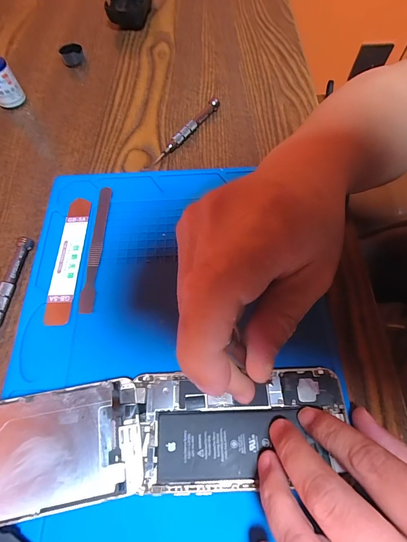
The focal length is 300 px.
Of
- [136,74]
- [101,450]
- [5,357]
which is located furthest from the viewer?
[136,74]

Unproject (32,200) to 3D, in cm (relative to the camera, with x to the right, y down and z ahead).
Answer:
(-16.0, -6.6, 28.4)

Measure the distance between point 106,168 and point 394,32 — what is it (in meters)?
0.892

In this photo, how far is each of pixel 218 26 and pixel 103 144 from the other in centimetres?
25.3

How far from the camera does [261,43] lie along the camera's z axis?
394mm

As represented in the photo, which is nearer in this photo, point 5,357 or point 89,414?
point 89,414

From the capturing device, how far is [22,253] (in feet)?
0.818

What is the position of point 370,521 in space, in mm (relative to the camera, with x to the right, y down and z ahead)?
(69, 104, 126)

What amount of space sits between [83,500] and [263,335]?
14.2cm

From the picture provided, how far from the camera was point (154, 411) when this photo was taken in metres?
0.193

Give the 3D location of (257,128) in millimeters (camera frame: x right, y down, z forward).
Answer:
(57, -151, 321)

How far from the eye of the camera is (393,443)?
0.171m

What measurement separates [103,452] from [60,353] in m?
0.073

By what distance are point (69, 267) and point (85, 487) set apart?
15.0 cm

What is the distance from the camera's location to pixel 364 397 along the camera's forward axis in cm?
19.9

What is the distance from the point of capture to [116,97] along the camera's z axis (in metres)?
0.352

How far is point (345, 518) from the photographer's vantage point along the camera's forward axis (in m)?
0.127

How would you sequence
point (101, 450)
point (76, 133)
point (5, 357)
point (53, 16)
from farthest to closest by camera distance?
point (53, 16) → point (76, 133) → point (5, 357) → point (101, 450)

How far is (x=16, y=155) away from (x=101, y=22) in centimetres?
26.5

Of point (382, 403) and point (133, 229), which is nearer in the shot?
point (382, 403)

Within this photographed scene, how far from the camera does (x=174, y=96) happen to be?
35.0cm

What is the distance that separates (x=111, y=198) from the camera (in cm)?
27.9

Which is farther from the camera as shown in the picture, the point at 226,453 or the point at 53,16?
the point at 53,16
